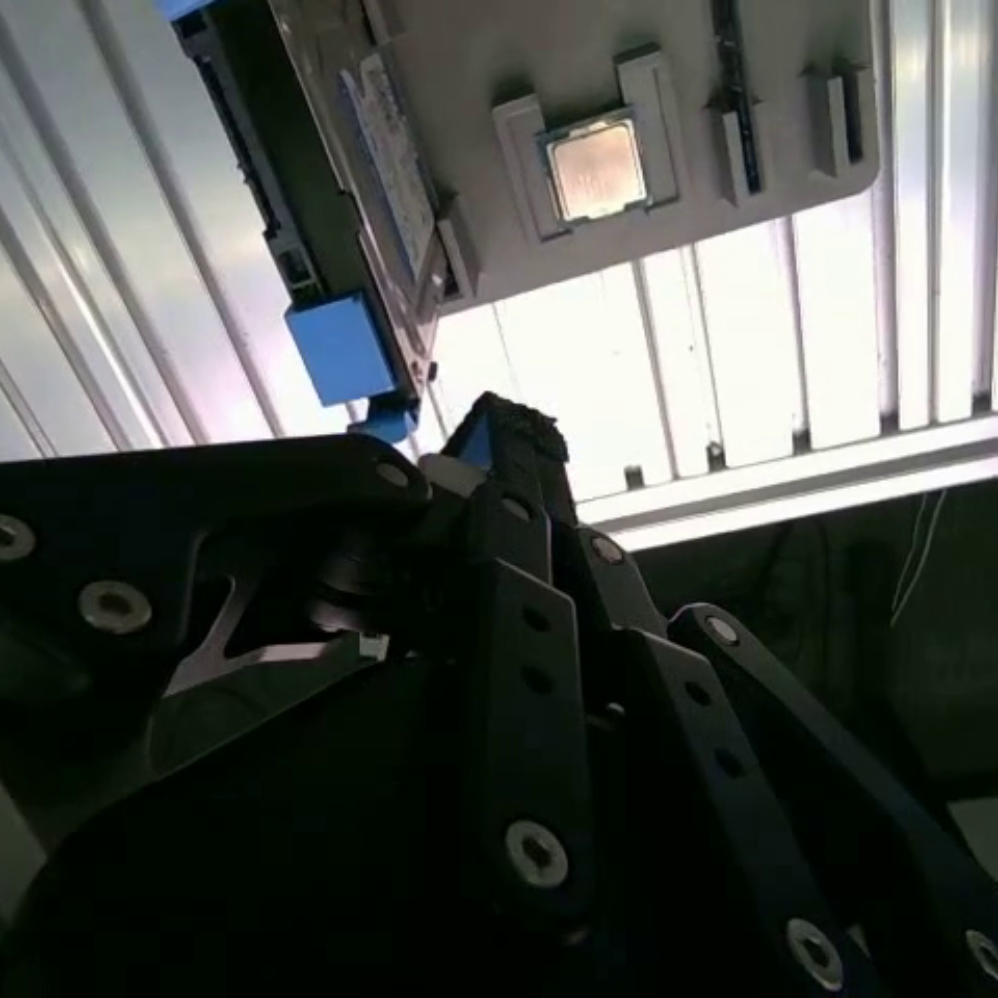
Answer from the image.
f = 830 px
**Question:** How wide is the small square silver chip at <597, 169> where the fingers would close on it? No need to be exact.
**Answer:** It measures about 3 centimetres.

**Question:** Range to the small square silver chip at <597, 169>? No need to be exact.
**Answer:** It's roughly 31 centimetres from the lens.

